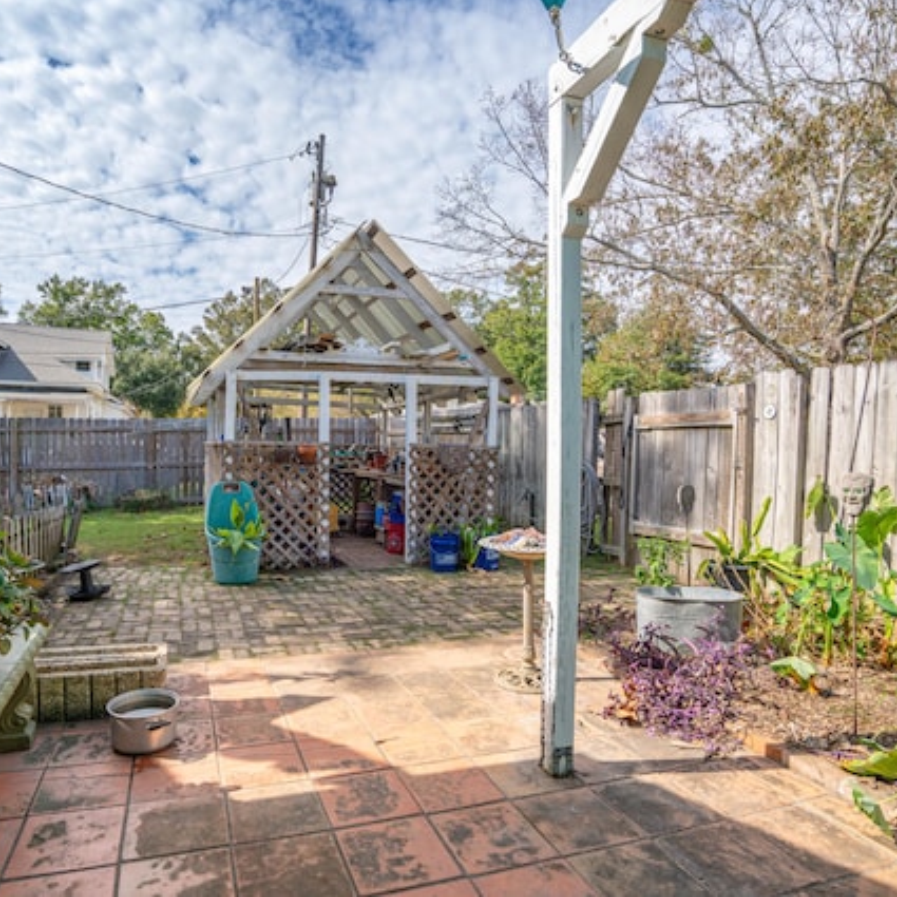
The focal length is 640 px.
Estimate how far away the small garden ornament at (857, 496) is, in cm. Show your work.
Edge pixels: (859, 472), (851, 527)
Physical size ≈ 31.3 cm
Apparent size = √((859 − 851)² + (527 − 472)²) = 56 px
Distance = focal length × physical size ÷ apparent size = 640 × 31.3 ÷ 56 = 357.7 cm
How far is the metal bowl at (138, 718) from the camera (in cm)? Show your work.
Edge pixels: (106, 714), (177, 714)
Physical size ≈ 32.7 cm
Apparent size = 177 − 106 = 71 px
Distance = focal length × physical size ÷ apparent size = 640 × 32.7 ÷ 71 = 294.8 cm
